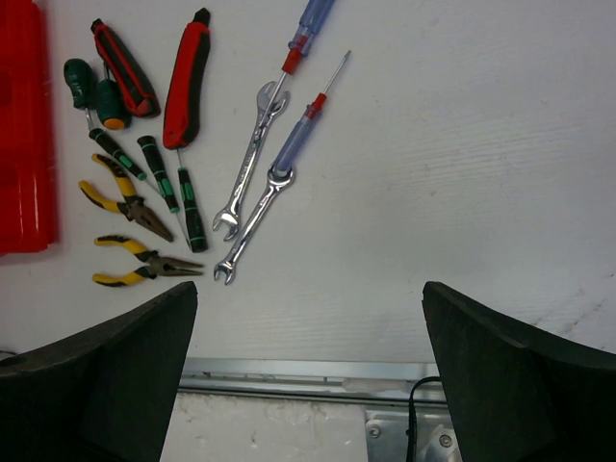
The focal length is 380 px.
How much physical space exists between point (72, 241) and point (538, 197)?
21.34 inches

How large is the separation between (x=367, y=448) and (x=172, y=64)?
1.485ft

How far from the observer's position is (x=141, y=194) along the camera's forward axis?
455 millimetres

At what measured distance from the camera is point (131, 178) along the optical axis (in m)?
0.46

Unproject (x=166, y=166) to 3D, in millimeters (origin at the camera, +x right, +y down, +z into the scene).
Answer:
(-172, -78, 442)

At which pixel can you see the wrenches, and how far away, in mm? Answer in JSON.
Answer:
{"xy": [248, 167], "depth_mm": 395}

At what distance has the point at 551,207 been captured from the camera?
0.29 meters

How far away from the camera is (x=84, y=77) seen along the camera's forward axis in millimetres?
466

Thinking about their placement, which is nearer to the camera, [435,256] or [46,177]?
[435,256]

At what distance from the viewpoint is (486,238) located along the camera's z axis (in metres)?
0.31

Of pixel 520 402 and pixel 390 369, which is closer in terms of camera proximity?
pixel 520 402

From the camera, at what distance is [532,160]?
0.30 metres

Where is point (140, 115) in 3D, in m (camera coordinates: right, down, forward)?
(-0.203, -0.139, 0.441)

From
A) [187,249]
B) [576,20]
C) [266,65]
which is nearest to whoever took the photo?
[576,20]

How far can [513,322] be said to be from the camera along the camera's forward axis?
0.321 feet

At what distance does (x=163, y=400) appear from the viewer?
116mm

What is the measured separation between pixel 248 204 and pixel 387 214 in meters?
0.15

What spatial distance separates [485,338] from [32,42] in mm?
644
